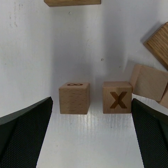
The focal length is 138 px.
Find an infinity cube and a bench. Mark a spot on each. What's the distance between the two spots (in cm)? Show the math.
Infinity cube: at (75, 98), depth ≈ 14.3 cm
Bench: at (27, 52), depth ≈ 16.6 cm
Offset in the image plane ≈ 8.2 cm
Depth offset = 16.6 - 14.3 = 2.3 cm
Distance = sqrt(offset in the image plane^2 + depth offset^2) = sqrt(8.2^2 + 2.3^2) = 8.5 cm
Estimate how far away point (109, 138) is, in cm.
18.4
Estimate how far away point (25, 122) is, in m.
0.095
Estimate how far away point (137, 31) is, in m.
0.154
